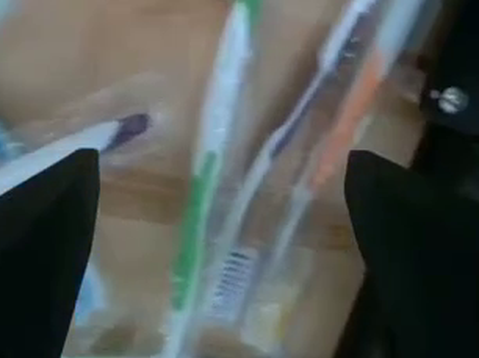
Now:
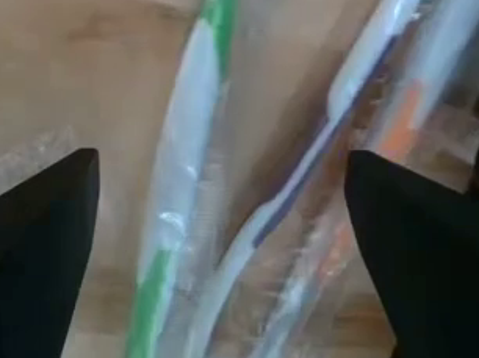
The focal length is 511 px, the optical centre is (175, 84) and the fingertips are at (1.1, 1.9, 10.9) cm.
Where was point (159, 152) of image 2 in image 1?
[209, 89]
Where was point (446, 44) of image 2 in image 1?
[397, 22]
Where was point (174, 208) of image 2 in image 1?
[219, 126]
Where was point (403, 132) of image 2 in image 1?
[372, 81]
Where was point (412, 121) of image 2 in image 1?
[378, 75]
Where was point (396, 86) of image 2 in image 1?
[366, 50]
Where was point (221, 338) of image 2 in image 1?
[249, 223]
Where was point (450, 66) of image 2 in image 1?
[400, 36]
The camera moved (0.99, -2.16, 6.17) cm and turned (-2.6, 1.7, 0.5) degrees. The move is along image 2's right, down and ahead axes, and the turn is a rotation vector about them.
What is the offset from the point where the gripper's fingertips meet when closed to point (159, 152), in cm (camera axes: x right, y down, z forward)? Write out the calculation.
Match in image 1: (209, 89)
Lens distortion: small
Without the rotation = (209, 89) rotated by (2.6, -1.7, -0.5) degrees = (194, 66)
Disparity in y = 66 − 152 = -86 px
Pixels from centre = 66 − 84 = -18 px
Depth = (focal length × move down − pixels from centre × move ahead) / disparity = (511 × (-2.16) − (-18) × 6.17) / (-86) = (-1103.76 − (-111.06)) / (-86) = -992.7 / (-86) = 11.5 cm
Right of the camera = (x − centre x) × depth / focal length = (159 − 175) × 11.5 / 511 = -0.4 cm
Down from the camera = (y − centre y) × depth / focal length = (152 − 84) × 11.5 / 511 = 1.5 cm
Offset = (right, down, depth) − fingertips = (-0.4, 1.5, 11.5) − (1.1, 1.9, 10.9) = (-1.5, -0.4, 0.6) cm
Between the fingers? maybe
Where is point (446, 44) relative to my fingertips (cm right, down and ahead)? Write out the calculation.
Match in image 1: (397, 22)
Lens distortion: small
Without the rotation = (397, 22) rotated by (2.6, -1.7, -0.5) degrees = (380, -3)
Disparity in x = 380 − 446 = -66 px
Pixels from centre = 380 − 175 = 205 px
Depth = (focal length × move right − pixels from centre × move ahead) / disparity = (511 × 0.99 − 205 × 6.17) / (-66) = (505.89 − 1264.85) / (-66) = -758.96 / (-66) = 11.5 cm
Right of the camera = (x − centre x) × depth / focal length = (446 − 175) × 11.5 / 511 = 6.1 cm
Down from the camera = (y − centre y) × depth / focal length = (44 − 84) × 11.5 / 511 = -0.9 cm
Offset = (right, down, depth) − fingertips = (6.1, -0.9, 11.5) − (1.1, 1.9, 10.9) = (5.0, -2.8, 0.6) cm
Between the fingers? no
